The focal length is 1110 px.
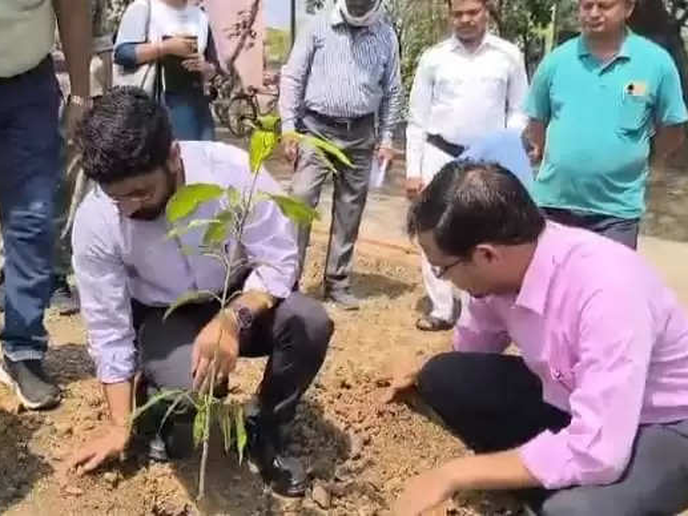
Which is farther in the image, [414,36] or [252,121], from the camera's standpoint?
[414,36]

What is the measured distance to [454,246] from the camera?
2251mm

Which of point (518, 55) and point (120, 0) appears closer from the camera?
point (518, 55)

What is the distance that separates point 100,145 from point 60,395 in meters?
1.19

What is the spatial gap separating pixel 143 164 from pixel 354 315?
96.2 inches

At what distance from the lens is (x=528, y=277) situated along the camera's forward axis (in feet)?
7.75

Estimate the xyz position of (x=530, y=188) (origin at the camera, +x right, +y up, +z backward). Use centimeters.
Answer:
(65, 24, -388)

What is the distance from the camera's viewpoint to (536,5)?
507 inches

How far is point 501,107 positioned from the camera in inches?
180

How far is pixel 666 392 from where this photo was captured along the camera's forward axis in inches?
95.2

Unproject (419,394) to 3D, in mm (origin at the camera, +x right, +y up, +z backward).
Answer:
(210, -379, -3097)

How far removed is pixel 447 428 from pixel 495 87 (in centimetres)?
175

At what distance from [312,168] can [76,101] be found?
1711 mm

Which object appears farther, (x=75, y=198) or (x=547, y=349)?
(x=75, y=198)

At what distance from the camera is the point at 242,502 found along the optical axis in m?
2.91

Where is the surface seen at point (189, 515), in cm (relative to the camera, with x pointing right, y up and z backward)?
(-40, -66, -284)

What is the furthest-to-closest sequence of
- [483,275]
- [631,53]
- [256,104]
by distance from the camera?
1. [256,104]
2. [631,53]
3. [483,275]

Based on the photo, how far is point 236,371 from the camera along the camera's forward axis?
12.0 feet

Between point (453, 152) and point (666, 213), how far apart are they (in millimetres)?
5278

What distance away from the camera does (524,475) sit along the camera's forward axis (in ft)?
7.45

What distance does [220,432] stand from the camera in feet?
10.4

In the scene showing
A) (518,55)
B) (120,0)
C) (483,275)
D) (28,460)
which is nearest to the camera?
(483,275)

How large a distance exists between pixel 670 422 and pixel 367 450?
1.04 m
